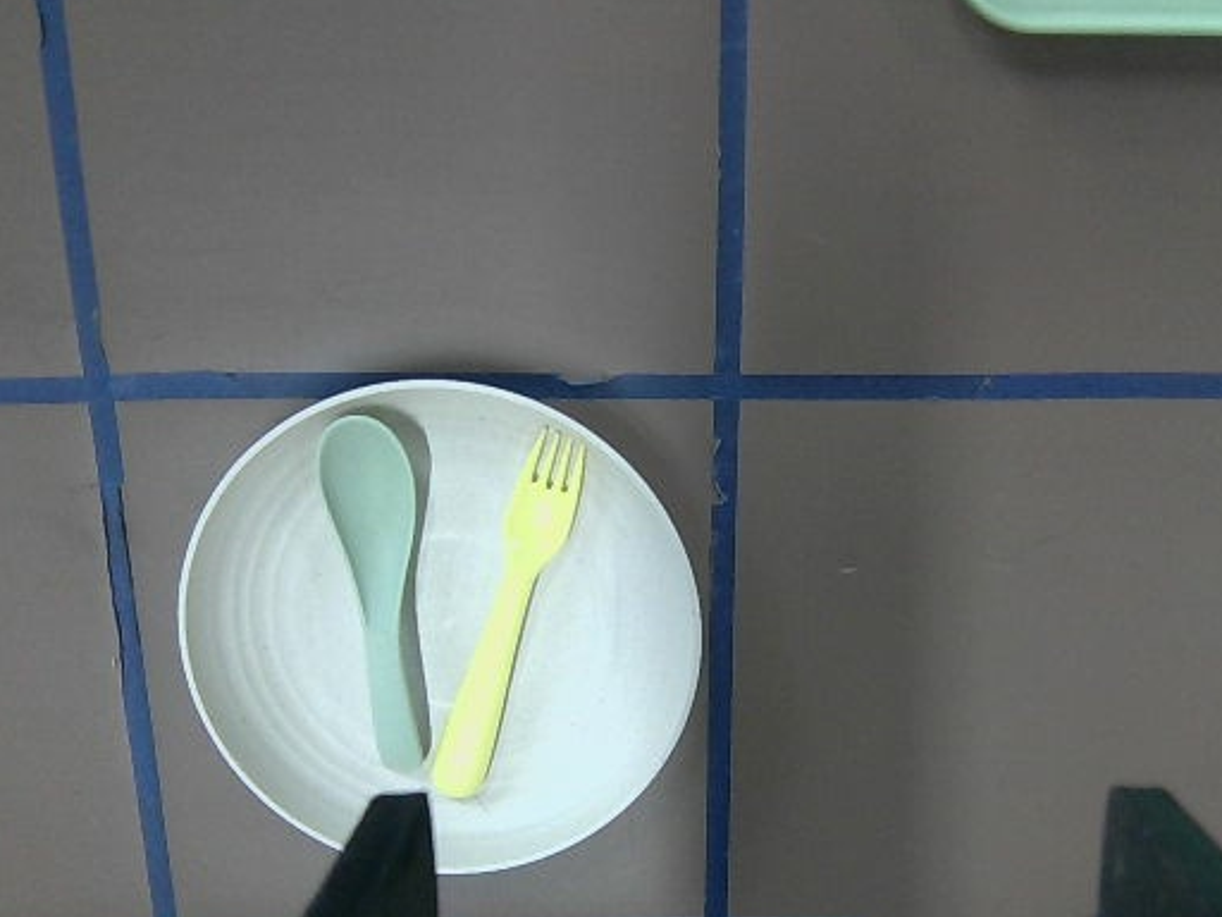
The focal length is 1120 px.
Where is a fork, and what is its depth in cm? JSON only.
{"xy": [540, 512], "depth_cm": 43.2}
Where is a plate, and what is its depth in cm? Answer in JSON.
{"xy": [270, 638], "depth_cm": 45.5}
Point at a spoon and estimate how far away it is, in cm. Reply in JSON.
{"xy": [361, 459], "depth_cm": 42.9}
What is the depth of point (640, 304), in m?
0.421
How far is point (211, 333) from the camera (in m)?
0.420
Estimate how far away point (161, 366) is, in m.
0.423
